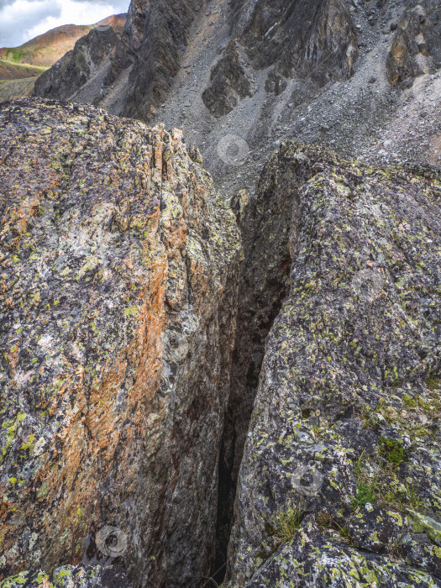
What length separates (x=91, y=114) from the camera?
887 centimetres

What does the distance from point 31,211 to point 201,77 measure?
67.7m

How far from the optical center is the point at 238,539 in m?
5.54

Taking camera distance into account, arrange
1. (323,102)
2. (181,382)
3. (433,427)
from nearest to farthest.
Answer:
(433,427), (181,382), (323,102)

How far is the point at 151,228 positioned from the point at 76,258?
5.87 feet

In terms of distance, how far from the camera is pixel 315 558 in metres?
4.25

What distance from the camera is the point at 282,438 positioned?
5.80 meters

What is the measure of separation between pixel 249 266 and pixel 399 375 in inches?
257

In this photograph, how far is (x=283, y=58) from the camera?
170 feet

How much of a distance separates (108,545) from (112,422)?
2.17m

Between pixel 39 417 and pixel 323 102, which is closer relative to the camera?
pixel 39 417

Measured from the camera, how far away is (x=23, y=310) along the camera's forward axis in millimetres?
5867

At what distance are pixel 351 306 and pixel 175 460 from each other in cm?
544

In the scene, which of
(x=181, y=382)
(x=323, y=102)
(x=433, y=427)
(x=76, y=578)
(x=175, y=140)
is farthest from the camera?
(x=323, y=102)

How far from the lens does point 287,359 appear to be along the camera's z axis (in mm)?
6699

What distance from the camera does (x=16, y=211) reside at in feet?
21.6

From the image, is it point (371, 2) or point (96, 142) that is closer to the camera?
point (96, 142)

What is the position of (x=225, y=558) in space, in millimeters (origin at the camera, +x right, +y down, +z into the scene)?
(145, 7619, 9453)

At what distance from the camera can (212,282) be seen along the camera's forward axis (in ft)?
29.8

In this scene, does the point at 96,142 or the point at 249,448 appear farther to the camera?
the point at 96,142

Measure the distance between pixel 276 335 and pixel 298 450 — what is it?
2450 mm

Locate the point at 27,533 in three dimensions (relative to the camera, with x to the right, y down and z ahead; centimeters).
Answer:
(-278, 345, 471)

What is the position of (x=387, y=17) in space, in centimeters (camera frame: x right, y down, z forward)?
(2266, -3752, 4444)
